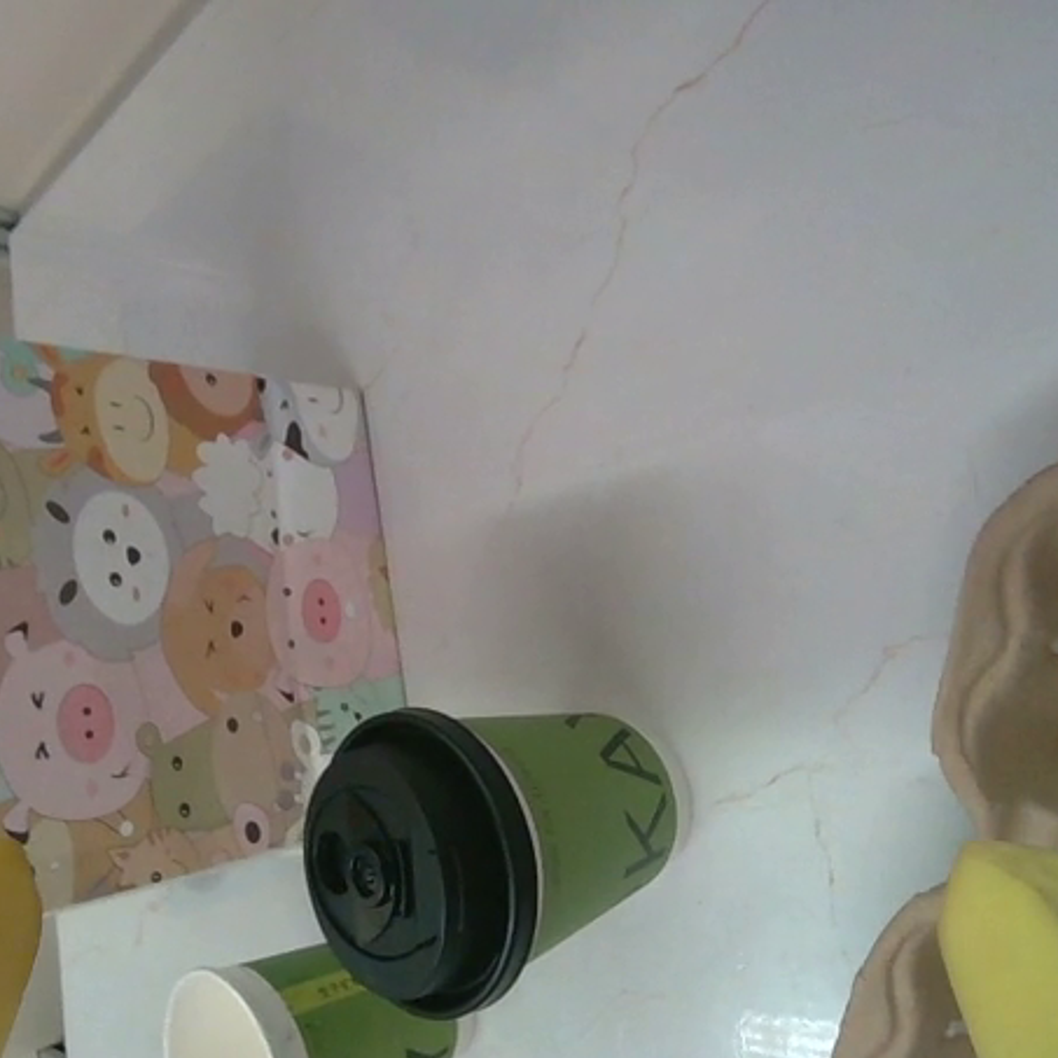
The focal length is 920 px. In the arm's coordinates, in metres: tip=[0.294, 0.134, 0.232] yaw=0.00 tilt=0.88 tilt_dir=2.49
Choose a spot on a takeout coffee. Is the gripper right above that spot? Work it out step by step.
Takeout coffee: at (482, 853)
Going straight down, the gripper lands at: (997, 711)
Gap right in the picture ≈ -0.105 m
Gap up in the picture ≈ -0.042 m
Picture right, in the arm's axes = (cos(yaw), sin(yaw)) = (cos(0.00), sin(0.00)) = (1.000, 0.000)
Picture up, in the arm's axes = (-sin(yaw), cos(yaw)) = (0.000, 1.000)
Move = gap right × picture right + gap up × picture up = -0.105 × (1.000, 0.000) + (-0.042) × (0.000, 1.000) = (-0.105, -0.042) m
Target = tip + move = (0.294, 0.134) + (-0.105, -0.042) = (0.189, 0.092) m
Distance to move = √((-0.105)² + (-0.042)²) = 0.113 m
Lined up (within 0.02 m)? 0.113 ≥ 0.02, so no
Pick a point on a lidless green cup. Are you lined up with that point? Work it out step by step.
Lidless green cup: at (283, 1052)
Going straight down, the gripper lands at: (997, 711)
Gap right in the picture ≈ -0.219 m
Gap up in the picture ≈ -0.142 m
Picture right, in the arm's axes = (cos(yaw), sin(yaw)) = (cos(0.00), sin(0.00)) = (1.000, 0.000)
Picture up, in the arm's axes = (-sin(yaw), cos(yaw)) = (0.000, 1.000)
Move = gap right × picture right + gap up × picture up = -0.219 × (1.000, 0.000) + (-0.142) × (0.000, 1.000) = (-0.219, -0.142) m
Target = tip + move = (0.294, 0.134) + (-0.219, -0.142) = (0.075, -0.008) m
Distance to move = √((-0.219)² + (-0.142)²) = 0.261 m
Lined up (within 0.02 m)? 0.261 ≥ 0.02, so no
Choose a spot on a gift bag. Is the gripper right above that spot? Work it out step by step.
Gift bag: at (38, 631)
Going straight down, the gripper lands at: (997, 711)
Gap right in the picture ≈ -0.262 m
Gap up in the picture ≈ 0.012 m
Picture right, in the arm's axes = (cos(yaw), sin(yaw)) = (cos(0.00), sin(0.00)) = (1.000, 0.000)
Picture up, in the arm's axes = (-sin(yaw), cos(yaw)) = (0.000, 1.000)
Move = gap right × picture right + gap up × picture up = -0.262 × (1.000, 0.000) + 0.012 × (0.000, 1.000) = (-0.262, 0.012) m
Target = tip + move = (0.294, 0.134) + (-0.262, 0.012) = (0.032, 0.146) m
Distance to move = √((-0.262)² + 0.012²) = 0.262 m
Lined up (within 0.02 m)? 0.262 ≥ 0.02, so no
